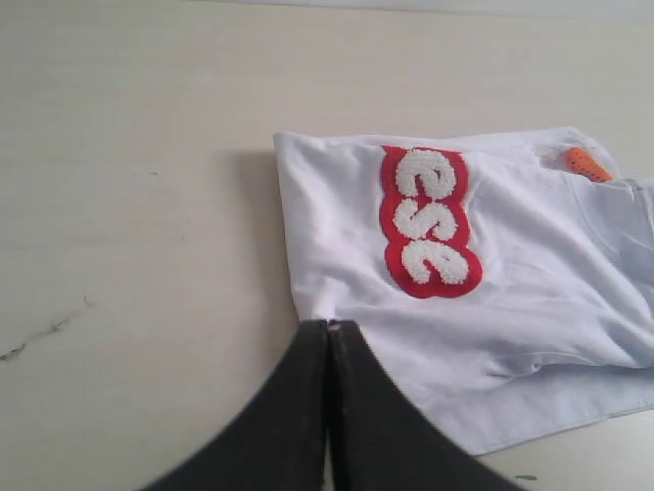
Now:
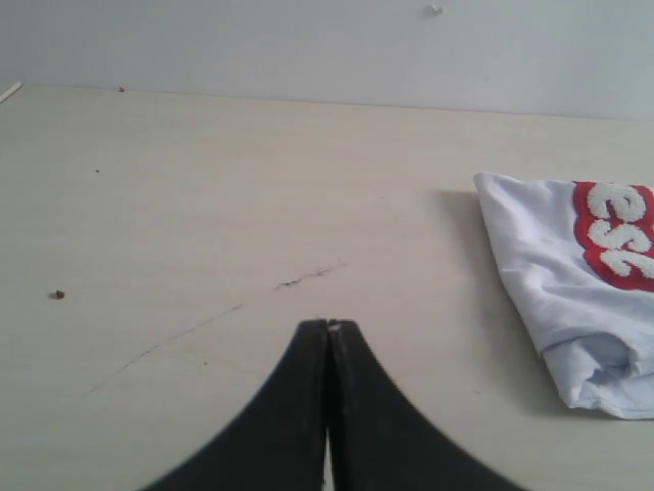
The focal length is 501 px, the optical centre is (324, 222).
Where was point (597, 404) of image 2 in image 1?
hidden
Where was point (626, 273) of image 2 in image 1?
[425, 280]
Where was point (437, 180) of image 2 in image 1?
[232, 134]
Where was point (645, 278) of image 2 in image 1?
[443, 284]
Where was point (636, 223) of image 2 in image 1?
[444, 201]
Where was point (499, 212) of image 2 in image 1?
[297, 199]
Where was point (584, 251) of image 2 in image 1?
[387, 244]
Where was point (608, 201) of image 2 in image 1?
[417, 175]
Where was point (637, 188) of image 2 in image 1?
[449, 157]
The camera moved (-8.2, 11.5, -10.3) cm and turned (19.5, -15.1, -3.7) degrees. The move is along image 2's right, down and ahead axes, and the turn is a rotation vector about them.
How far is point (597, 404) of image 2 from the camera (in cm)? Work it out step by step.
In image 1: hidden, so can't triangulate
Depth by eye ≈ 30.6 cm
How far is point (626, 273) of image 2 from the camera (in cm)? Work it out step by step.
In image 1: (425, 280)
Lens distortion: small
Corrected for the turn = (425, 280) rotated by (-19.5, 15.1, 3.7) degrees = (585, 498)
Shift in y = 498 - 273 = 225 px
Pixels from centre = 498 - 222 = 276 px
Depth = (focal length * move down - pixels from centre * move ahead) / shift = (501 * 11.5 - 276 * (-10.3)) / 225 = (5761.5 - (-2842.8)) / 225 = 8604.3 / 225 = 38.2 cm
